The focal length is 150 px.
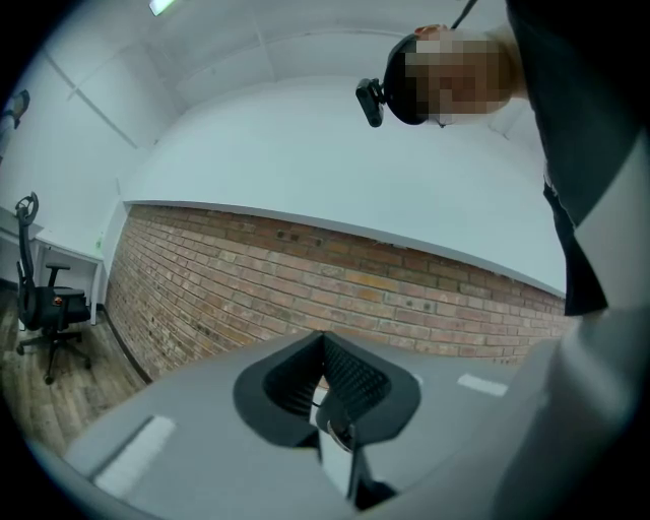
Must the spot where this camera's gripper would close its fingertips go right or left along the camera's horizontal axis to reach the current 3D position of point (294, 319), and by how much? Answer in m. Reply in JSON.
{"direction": "left", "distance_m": 0.136}

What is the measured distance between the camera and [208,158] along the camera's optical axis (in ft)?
2.441

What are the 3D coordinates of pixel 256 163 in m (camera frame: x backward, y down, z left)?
(-0.667, -0.492, 0.345)

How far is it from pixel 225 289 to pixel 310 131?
934mm

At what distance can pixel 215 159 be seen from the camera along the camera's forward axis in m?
0.727

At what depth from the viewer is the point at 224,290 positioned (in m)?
0.674

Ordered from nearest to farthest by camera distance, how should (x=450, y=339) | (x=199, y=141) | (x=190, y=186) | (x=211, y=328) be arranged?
(x=450, y=339)
(x=211, y=328)
(x=190, y=186)
(x=199, y=141)

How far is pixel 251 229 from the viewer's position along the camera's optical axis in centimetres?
73.9

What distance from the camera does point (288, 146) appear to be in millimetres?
669

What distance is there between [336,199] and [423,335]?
665 millimetres

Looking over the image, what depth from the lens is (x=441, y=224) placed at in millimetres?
504

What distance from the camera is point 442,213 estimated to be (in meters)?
0.513

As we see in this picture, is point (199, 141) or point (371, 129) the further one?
point (199, 141)

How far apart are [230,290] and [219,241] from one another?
28.8 cm

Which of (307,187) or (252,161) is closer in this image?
(307,187)

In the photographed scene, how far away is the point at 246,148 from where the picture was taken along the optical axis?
0.710 meters

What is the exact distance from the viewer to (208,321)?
0.644 m

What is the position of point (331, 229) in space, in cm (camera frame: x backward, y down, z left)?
(-63.4, -13.0, -2.9)

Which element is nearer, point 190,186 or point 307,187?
point 307,187

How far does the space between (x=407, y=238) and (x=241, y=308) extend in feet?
2.504

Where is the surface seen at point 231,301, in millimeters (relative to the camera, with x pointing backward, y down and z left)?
(-659, 198, 447)

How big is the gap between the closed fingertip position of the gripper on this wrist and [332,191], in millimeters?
572

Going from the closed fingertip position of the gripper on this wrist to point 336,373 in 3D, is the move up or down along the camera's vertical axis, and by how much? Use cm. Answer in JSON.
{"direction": "down", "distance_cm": 2.0}

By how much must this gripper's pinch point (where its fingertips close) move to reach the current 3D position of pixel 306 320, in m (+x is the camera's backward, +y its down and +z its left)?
(-0.501, 0.198, 0.084)

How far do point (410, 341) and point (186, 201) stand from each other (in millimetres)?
1362

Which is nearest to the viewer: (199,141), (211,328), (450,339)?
(450,339)

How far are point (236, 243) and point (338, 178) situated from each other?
590 mm
